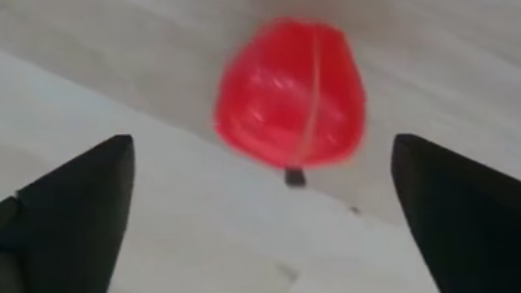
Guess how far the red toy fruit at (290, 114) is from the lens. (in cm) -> 16.6 centimeters
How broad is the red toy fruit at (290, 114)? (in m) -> 0.054 meters
